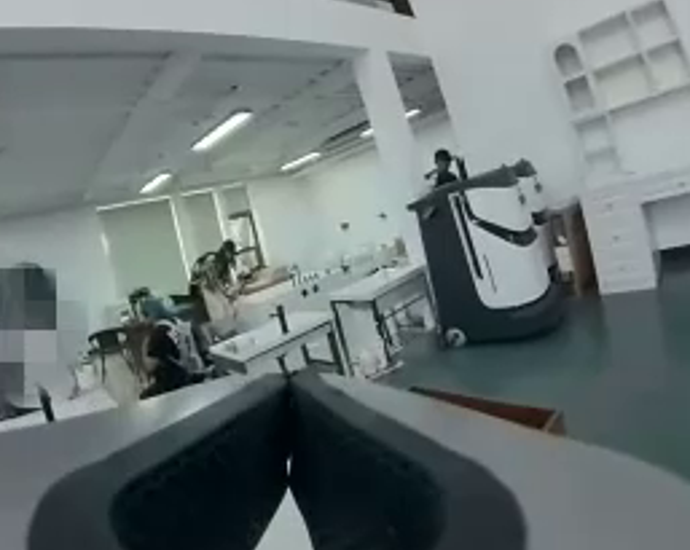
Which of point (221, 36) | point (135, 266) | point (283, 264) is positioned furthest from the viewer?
point (283, 264)

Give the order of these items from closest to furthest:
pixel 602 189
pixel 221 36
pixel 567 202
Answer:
1. pixel 221 36
2. pixel 602 189
3. pixel 567 202

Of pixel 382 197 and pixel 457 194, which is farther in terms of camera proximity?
pixel 382 197

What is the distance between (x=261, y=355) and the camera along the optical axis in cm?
215.4

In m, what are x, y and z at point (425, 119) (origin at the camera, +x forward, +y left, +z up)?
(6.041, -1.312, 2.392)

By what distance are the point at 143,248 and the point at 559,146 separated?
652.8 centimetres

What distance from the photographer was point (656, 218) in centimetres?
271.4

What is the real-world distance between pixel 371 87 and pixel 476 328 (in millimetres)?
1974

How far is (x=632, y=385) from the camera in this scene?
1.683 meters

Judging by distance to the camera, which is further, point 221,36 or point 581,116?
point 581,116

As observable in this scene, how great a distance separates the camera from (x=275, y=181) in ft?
24.573

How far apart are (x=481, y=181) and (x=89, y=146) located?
3.913 m

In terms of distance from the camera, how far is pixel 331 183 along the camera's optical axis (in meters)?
7.572

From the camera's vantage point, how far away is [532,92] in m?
2.948

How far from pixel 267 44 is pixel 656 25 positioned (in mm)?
2772

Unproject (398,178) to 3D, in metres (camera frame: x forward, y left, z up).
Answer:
(3.154, -0.434, 0.750)

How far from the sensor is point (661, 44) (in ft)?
7.146

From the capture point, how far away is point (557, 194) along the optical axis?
310.9cm

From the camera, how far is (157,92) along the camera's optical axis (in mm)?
2803

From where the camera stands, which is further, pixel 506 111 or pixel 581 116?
pixel 506 111

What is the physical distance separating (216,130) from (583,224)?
11.132 feet

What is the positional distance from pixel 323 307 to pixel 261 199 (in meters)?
2.859

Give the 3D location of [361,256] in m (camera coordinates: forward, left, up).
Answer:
(7.606, -0.301, 0.339)
